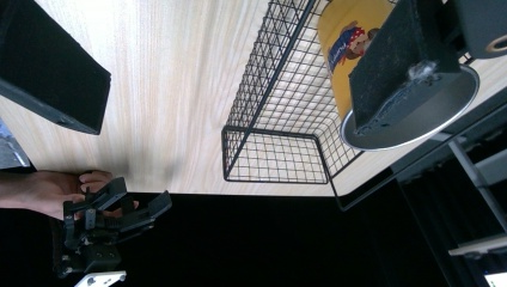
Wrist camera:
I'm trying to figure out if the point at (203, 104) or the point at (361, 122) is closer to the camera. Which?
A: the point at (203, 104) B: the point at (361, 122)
B
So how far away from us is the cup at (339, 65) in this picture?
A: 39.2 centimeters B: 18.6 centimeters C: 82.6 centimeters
B
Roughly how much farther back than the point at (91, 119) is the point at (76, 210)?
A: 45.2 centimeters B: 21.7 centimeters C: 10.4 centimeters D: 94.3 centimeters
B
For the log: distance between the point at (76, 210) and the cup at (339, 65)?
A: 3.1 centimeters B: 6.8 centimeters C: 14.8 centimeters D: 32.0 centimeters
D
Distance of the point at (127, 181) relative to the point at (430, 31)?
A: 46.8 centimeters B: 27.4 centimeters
A
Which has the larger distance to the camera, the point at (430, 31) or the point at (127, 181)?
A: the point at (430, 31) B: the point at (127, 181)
B
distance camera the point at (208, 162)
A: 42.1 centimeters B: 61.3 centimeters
A
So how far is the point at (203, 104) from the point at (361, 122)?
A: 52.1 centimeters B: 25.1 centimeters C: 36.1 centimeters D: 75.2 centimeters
B
